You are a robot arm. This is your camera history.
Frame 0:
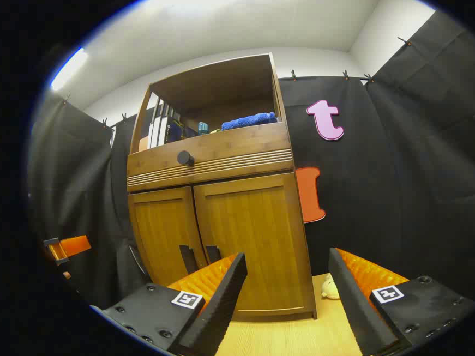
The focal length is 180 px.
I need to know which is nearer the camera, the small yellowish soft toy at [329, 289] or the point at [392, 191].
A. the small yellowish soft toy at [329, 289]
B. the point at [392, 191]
A

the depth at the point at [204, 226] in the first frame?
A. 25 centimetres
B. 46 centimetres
B

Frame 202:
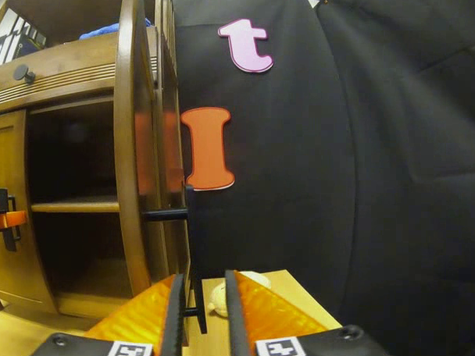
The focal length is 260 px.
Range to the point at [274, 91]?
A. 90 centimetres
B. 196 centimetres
A

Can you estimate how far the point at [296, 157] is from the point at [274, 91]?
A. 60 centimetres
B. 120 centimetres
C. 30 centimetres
C

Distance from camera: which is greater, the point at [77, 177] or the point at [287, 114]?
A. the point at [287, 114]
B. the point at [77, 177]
A

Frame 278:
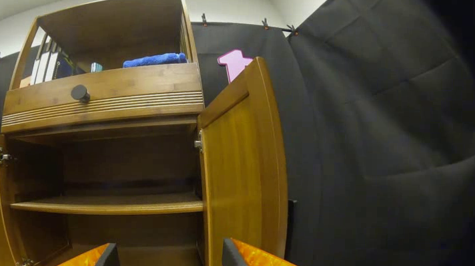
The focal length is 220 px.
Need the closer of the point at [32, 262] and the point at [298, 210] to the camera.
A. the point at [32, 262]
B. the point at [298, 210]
A

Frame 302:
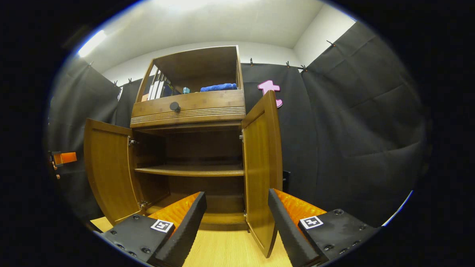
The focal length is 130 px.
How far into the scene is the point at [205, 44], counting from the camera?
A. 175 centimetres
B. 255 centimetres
A

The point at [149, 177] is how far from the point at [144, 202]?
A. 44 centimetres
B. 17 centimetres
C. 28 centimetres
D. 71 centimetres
B

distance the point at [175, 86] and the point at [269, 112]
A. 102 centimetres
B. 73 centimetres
A

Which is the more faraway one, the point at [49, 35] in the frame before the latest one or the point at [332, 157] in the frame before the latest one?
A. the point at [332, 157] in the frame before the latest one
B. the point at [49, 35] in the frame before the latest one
A

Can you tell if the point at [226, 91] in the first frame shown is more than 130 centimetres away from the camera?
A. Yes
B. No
B

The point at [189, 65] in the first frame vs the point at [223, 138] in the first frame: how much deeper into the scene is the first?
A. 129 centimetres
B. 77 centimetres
A

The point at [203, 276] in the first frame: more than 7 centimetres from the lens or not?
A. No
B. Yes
B

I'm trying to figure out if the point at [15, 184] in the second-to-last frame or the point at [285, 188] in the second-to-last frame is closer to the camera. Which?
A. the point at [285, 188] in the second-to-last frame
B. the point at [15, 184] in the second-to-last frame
A

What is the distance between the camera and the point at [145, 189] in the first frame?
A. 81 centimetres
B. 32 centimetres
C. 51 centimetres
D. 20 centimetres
C

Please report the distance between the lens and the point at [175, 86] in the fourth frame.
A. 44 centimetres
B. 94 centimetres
B

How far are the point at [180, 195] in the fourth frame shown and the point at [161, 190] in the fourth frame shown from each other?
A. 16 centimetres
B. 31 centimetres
A

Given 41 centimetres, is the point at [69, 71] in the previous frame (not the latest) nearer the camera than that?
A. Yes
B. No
B

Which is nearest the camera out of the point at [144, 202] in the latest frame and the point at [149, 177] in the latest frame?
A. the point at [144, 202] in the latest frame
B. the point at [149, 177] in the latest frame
A

